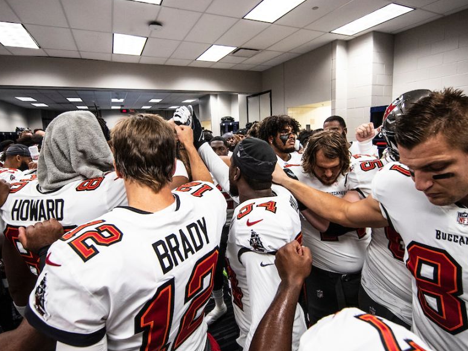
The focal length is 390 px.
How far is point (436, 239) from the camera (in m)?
1.16
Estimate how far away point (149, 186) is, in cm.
117.1
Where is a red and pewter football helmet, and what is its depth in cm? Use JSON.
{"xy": [395, 116], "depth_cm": 128.2}
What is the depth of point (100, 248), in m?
0.96
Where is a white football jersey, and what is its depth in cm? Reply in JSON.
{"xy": [135, 295], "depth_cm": 100.9}
